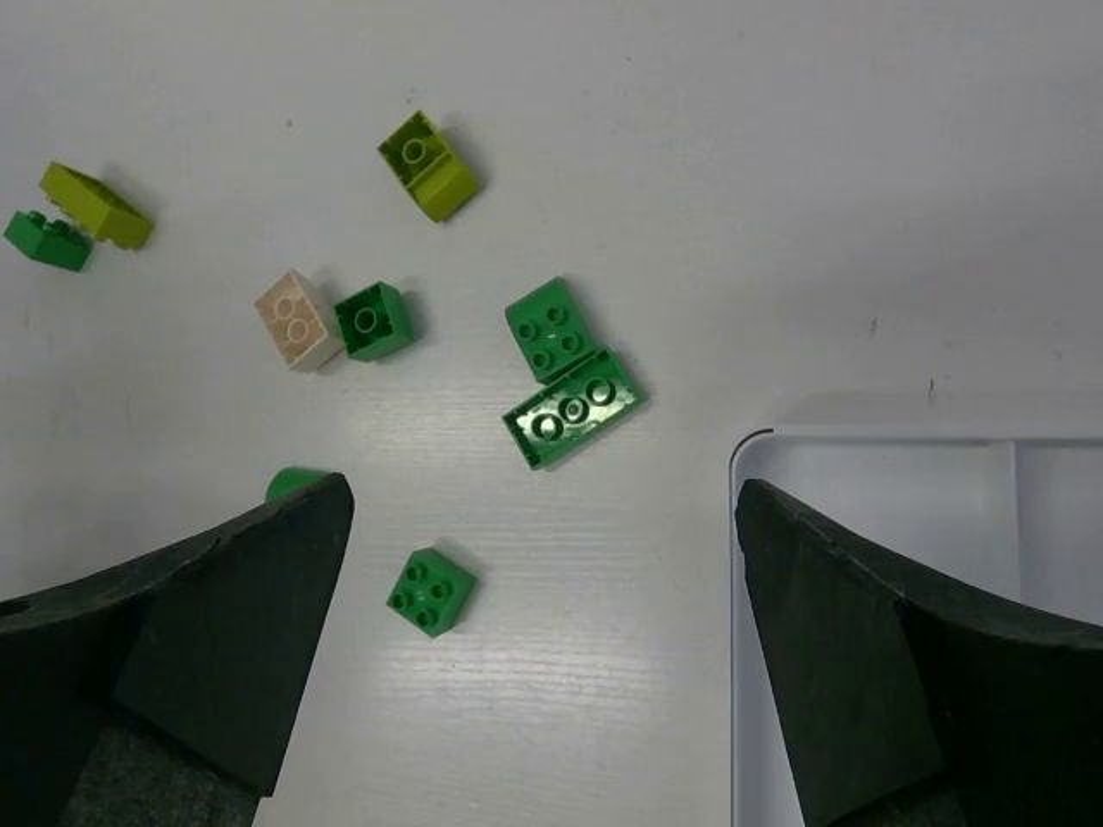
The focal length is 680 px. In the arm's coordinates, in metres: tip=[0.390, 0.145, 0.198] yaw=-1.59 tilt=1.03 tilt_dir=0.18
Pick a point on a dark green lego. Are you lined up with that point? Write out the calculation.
Dark green lego: at (429, 591)
Spot straight below the gripper: (681, 493)
Offset right in the image ≈ -0.120 m
Offset up in the image ≈ -0.048 m
Image right, in the arm's axes = (cos(yaw), sin(yaw)) = (cos(-1.59), sin(-1.59)) = (-0.019, -1.000)
Image up, in the arm's axes = (-sin(yaw), cos(yaw)) = (1.000, -0.019)
Move = offset right × image right + offset up × image up = -0.120 × (-0.019, -1.000) + (-0.048) × (1.000, -0.019) = (-0.046, 0.121) m
Target = tip + move = (0.390, 0.145) + (-0.046, 0.121) = (0.344, 0.266) m
Distance to move = √((-0.046)² + 0.121²) = 0.129 m
Lined up (within 0.02 m)? 0.129 ≥ 0.02, so no
